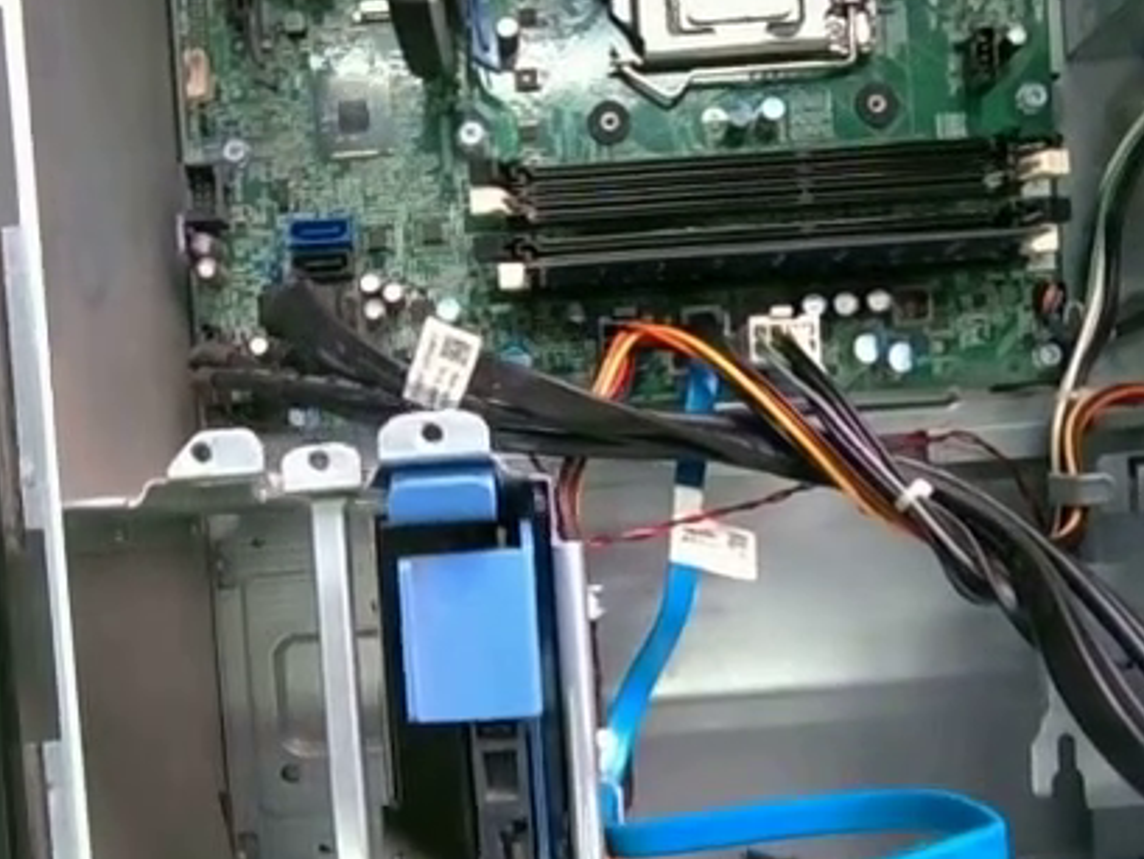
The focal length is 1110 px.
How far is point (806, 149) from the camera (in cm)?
30.1
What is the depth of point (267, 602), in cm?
32.8
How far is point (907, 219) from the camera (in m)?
0.30
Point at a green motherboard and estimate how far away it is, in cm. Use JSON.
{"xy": [309, 118], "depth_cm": 30.8}
